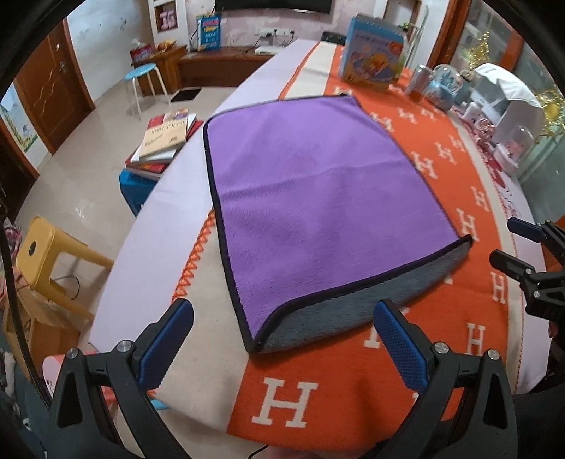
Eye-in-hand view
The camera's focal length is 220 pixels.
<question>How long would a straight line from the spot at (x=278, y=70) to the purple towel seen at (x=318, y=198) be? Answer in a sentence.</question>
<answer>Going straight from the spot at (x=278, y=70) to the purple towel seen at (x=318, y=198) covers 16.4 inches.</answer>
<question>How long would a straight line from the spot at (x=332, y=226) to the orange H-patterned tablecloth seen at (x=358, y=383) be? Answer in a sentence.</question>
<answer>Going straight from the spot at (x=332, y=226) to the orange H-patterned tablecloth seen at (x=358, y=383) covers 6.1 inches.</answer>
<question>How long would a straight line from the blue stool seen at (x=136, y=187) to the spot at (x=334, y=163) be? Answer in a sentence.</question>
<answer>Going straight from the blue stool seen at (x=136, y=187) to the spot at (x=334, y=163) covers 24.3 inches.</answer>
<question>How long would a straight line from the spot at (x=259, y=415) to the spot at (x=342, y=138) be? Answer in a sentence.</question>
<answer>Going straight from the spot at (x=259, y=415) to the spot at (x=342, y=138) covers 13.6 inches.</answer>
